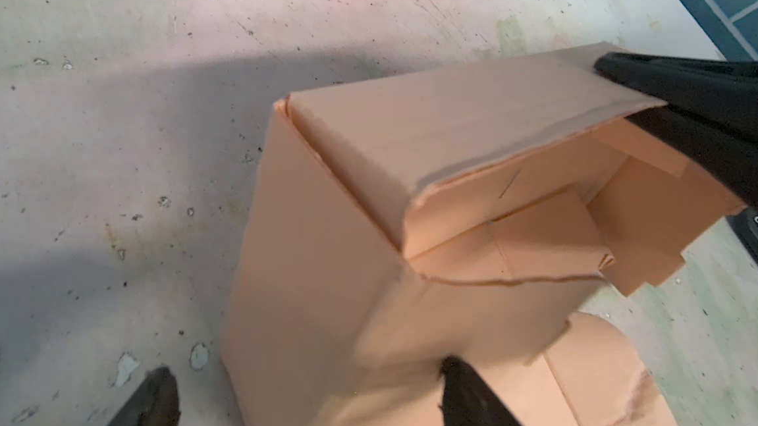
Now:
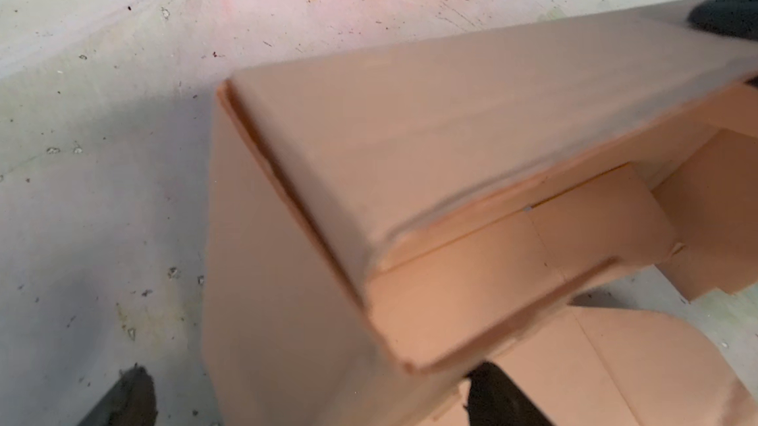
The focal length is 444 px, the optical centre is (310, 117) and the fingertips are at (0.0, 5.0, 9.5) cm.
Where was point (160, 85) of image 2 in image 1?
[154, 15]
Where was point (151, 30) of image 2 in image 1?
out of view
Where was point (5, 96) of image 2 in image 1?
out of view
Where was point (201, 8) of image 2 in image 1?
out of view
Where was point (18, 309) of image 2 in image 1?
[2, 216]
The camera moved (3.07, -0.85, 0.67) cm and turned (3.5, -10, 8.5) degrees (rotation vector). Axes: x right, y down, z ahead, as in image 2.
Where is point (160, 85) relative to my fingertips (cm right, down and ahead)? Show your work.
Same point in image 1: (154, 15)
Lens distortion: small
With the camera's turn undone = (154, 15) rotated by (-3.5, 10, -8.5) degrees = (227, 64)
Disparity in x = 227 - 160 = 67 px
Pixels from centre = 227 - 310 = -83 px
Depth = (focal length × move right - pixels from centre × move ahead) / disparity = (444 × 3.07 - (-83) × 0.67) / 67 = (1363.08 - (-55.61)) / 67 = 1418.69 / 67 = 21.2 cm
Right of the camera = (x - centre x) × depth / focal length = (160 - 310) × 21.2 / 444 = -7.2 cm
Down from the camera = (y - centre y) × depth / focal length = (85 - 117) × 21.2 / 444 = -1.5 cm
From the fingertips = (right, down, depth) - fingertips = (-7.2, -1.5, 21.2) - (0.0, 5.0, 9.5) = (-7.2, -6.5, 11.7) cm
Between the fingers? no
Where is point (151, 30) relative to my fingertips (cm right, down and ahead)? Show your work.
Same point in image 1: out of view, so can't triangulate
Estimated depth ≈ 22.2 cm
Right of the camera ≈ -8.0 cm
Down from the camera ≈ -4.1 cm
From the fingertips = (right, down, depth) - fingertips = (-8.0, -4.1, 22.2) - (0.0, 5.0, 9.5) = (-8.0, -9.1, 12.7) cm
Between the fingers? no
